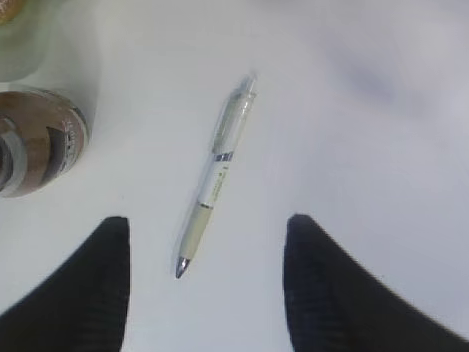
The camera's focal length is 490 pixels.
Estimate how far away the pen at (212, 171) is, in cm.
33.9
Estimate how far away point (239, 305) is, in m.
0.349
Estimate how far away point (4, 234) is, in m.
0.340
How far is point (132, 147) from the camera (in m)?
0.341
